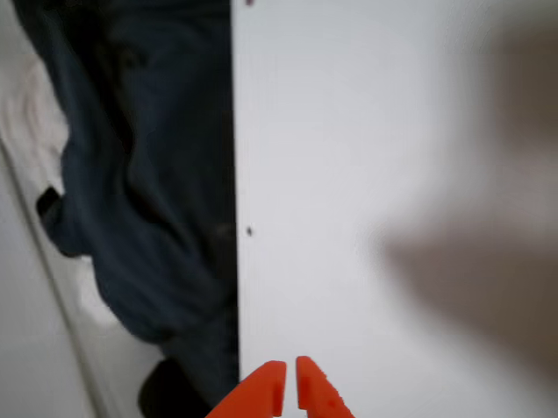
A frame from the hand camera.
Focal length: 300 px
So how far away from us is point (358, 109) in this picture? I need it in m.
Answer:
0.147 metres
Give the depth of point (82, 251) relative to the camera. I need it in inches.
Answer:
25.6 inches
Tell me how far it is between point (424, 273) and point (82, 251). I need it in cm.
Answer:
70.9 centimetres
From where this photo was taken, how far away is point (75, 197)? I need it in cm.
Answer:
47.6 centimetres
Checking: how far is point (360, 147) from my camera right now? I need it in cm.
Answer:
15.2 centimetres
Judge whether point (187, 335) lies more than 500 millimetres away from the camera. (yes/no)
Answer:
yes
